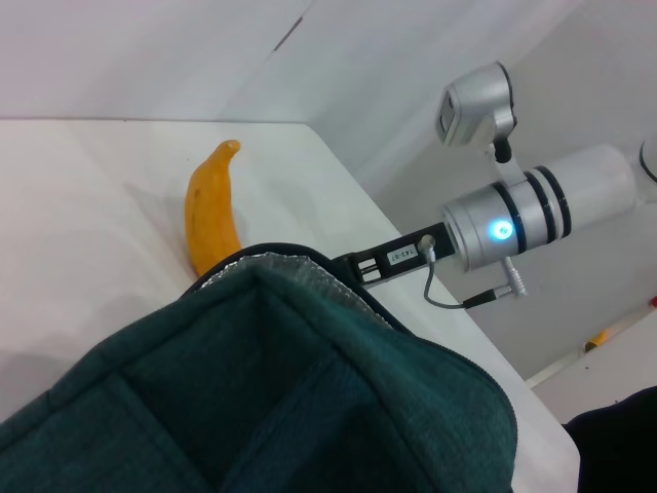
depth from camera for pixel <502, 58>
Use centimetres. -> Close to 138.7 cm.
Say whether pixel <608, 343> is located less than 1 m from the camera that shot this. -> No.
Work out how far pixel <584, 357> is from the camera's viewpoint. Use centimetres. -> Depth: 170.2 cm.
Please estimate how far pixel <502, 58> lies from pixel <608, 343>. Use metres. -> Somewhere around 0.814 m.
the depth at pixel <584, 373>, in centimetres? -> It's 170.2 cm away.
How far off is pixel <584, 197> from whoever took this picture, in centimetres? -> Somewhere near 48.4 cm.
